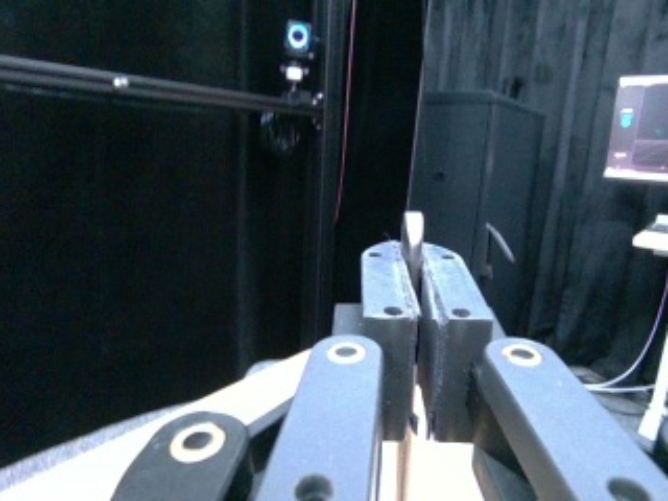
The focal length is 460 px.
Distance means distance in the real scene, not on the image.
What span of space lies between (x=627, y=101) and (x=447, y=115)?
2.085ft

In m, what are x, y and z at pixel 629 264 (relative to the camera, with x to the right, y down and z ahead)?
(1.189, 0.055, 1.730)

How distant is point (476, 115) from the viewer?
58.03 inches

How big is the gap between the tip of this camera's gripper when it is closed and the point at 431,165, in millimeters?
1539

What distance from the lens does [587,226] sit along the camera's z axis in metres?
1.833

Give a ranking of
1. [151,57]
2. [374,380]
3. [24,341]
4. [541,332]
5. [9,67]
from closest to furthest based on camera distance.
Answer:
1. [374,380]
2. [9,67]
3. [24,341]
4. [151,57]
5. [541,332]

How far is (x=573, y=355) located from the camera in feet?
6.328

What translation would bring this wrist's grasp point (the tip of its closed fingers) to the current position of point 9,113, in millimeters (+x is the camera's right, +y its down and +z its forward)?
(-714, -302, 917)

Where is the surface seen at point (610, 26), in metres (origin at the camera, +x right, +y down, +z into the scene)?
(1.108, -0.900, 1.723)

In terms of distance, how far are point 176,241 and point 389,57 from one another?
84.9 centimetres

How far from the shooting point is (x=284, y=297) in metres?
1.628

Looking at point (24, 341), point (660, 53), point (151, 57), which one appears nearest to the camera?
point (24, 341)

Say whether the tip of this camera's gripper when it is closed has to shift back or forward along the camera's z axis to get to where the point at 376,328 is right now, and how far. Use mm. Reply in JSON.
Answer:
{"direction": "back", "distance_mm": 35}

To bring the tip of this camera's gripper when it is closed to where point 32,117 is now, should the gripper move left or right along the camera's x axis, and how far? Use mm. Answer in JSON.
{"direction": "left", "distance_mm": 685}

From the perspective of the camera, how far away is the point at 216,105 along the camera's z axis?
1262 millimetres

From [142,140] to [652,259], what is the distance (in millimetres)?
1829

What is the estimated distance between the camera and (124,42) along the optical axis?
117.0cm

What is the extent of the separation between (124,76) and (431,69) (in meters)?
1.627

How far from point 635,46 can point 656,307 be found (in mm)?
1026

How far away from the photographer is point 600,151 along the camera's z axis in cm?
178.2

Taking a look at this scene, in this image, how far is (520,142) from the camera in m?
1.688

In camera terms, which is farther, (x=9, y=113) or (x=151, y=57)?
(x=151, y=57)

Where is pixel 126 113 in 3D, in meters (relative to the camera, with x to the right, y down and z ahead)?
(-0.523, -0.347, 1.189)

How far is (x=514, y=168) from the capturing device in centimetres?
167.9

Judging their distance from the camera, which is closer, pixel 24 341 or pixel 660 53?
pixel 24 341

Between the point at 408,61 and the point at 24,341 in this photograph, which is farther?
the point at 408,61

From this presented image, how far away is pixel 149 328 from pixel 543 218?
164.0cm
